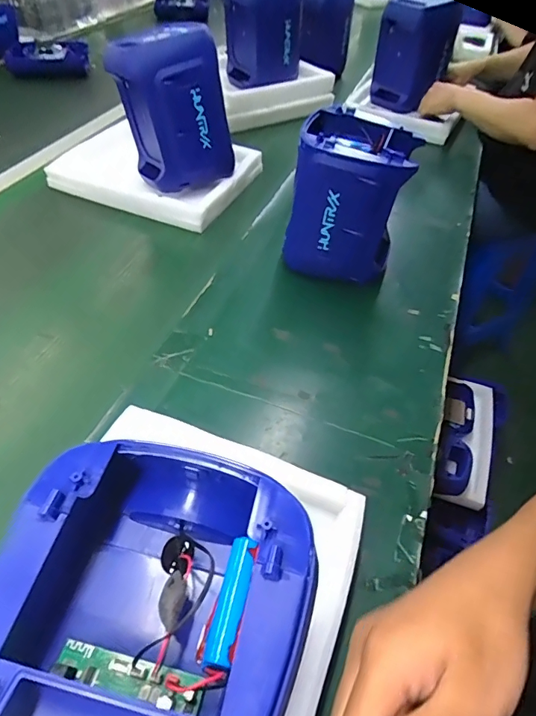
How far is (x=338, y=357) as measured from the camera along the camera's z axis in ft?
2.17

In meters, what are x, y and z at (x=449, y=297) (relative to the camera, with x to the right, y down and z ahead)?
(0.308, -0.102, 0.751)

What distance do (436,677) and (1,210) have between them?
3.335 ft

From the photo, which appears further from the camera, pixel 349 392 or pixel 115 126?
pixel 115 126

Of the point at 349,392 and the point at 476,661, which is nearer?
the point at 476,661

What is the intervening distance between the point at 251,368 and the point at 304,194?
276 mm

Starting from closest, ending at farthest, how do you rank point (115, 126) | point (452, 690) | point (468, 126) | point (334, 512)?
1. point (452, 690)
2. point (334, 512)
3. point (115, 126)
4. point (468, 126)

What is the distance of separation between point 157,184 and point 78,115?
832 mm

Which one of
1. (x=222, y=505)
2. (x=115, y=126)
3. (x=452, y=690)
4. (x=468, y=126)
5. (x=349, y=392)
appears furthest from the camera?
(x=468, y=126)

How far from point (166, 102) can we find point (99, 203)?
0.813ft

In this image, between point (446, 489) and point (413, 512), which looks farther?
point (446, 489)

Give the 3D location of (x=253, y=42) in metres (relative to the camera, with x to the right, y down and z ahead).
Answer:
(-0.040, -0.867, 1.220)

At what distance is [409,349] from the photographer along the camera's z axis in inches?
26.36

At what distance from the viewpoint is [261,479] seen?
0.26m

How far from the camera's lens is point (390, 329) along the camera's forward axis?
71.0cm

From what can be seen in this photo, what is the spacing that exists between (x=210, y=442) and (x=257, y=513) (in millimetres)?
255

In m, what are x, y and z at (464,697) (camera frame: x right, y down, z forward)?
(0.095, 0.164, 0.214)

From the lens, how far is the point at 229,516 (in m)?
0.28

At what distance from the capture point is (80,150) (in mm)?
948

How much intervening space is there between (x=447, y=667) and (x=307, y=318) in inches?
20.75

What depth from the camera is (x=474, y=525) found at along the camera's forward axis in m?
1.03

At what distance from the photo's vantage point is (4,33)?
4.563 feet

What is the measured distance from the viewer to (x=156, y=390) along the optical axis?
0.60 meters
